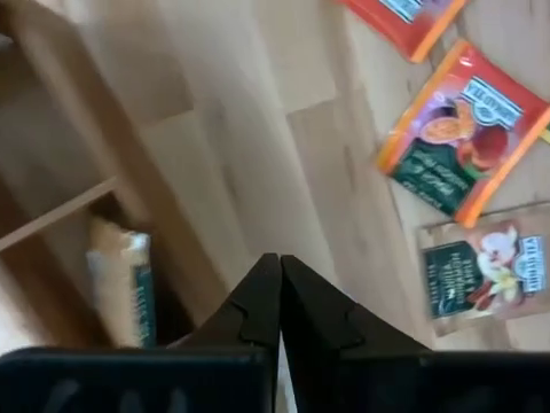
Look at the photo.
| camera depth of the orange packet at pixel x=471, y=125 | 19 cm |
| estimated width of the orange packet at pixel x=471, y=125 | 6 cm |
